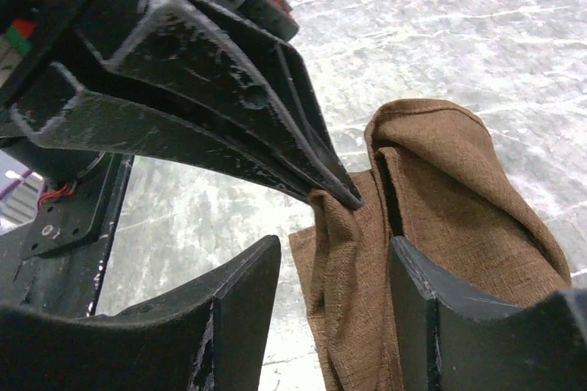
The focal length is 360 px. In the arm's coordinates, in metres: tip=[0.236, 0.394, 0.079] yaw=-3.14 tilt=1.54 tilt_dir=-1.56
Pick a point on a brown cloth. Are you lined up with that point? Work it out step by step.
Brown cloth: at (471, 223)
Going straight down, the gripper lands at: (342, 256)
Gap right in the image ≈ 0.060 m
Gap up in the image ≈ 0.031 m
Image right, in the arm's axes = (cos(yaw), sin(yaw)) = (cos(-3.14), sin(-3.14)) = (-1.000, -0.002)
Image up, in the arm's axes = (-sin(yaw), cos(yaw)) = (0.002, -1.000)
Move = gap right × image right + gap up × image up = 0.060 × (-1.000, -0.002) + 0.031 × (0.002, -1.000) = (-0.060, -0.031) m
Target = tip + move = (0.236, 0.394) + (-0.060, -0.031) = (0.176, 0.363) m
Length of the move = √((-0.060)² + (-0.031)²) = 0.068 m
Lined up (within 0.02 m)? 0.068 ≥ 0.02, so no
